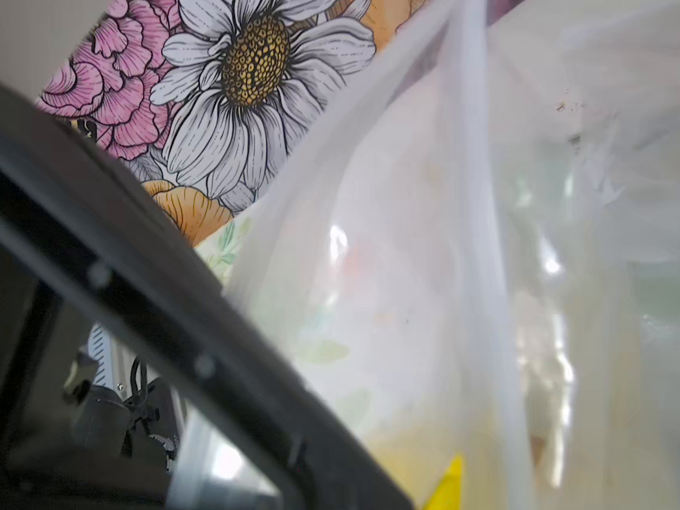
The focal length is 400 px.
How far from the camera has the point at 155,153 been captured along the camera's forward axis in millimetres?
506

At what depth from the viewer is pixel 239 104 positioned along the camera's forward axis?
0.526m

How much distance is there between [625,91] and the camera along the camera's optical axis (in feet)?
1.502

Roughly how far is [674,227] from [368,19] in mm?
397

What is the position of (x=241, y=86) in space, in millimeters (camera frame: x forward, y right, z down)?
(516, -130, -199)

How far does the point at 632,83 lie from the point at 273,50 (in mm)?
388

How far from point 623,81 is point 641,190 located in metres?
0.138

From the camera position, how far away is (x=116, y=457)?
0.063m

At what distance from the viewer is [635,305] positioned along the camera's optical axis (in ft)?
1.105

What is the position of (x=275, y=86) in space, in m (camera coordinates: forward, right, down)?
(0.538, -0.090, -0.205)

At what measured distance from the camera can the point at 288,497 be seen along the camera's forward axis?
5.3cm

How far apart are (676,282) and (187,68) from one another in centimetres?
50.9

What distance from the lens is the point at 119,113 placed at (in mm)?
462

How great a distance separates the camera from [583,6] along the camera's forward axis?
0.549m

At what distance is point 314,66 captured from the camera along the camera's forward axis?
1.803 feet

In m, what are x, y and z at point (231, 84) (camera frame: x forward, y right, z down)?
(0.508, -0.142, -0.199)
